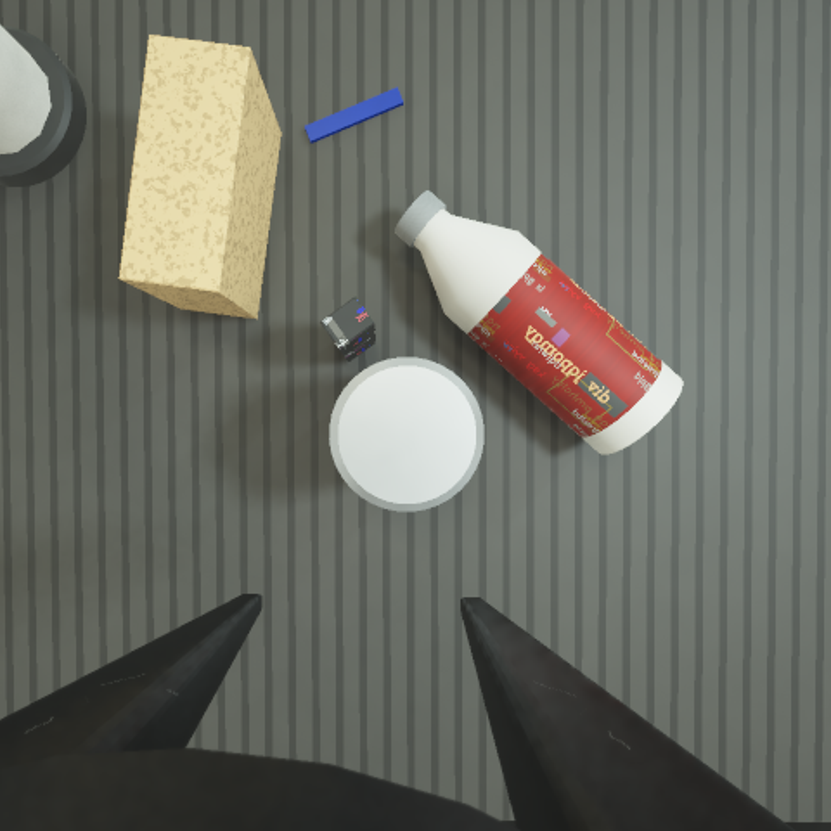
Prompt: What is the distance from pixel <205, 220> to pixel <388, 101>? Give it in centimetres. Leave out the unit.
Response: 15.8

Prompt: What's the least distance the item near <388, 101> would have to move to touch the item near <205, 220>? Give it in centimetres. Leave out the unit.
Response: 1.5

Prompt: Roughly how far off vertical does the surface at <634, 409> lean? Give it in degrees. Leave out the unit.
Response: 76

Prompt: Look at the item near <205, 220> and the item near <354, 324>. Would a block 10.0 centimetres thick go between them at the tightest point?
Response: No.

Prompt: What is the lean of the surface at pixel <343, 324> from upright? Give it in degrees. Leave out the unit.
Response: 90

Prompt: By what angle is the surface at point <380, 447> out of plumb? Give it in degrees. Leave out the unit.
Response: 90

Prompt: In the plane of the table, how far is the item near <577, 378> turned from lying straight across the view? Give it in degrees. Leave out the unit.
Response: 42

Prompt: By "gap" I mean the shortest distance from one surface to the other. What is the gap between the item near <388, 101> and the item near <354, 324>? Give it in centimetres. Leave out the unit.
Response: 11.6

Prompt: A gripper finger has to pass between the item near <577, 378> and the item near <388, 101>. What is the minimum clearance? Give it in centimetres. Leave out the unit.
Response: 7.0

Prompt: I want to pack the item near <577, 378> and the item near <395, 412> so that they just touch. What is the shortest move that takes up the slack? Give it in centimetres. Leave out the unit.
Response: 3.3

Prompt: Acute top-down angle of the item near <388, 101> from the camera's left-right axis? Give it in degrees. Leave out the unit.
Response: 22

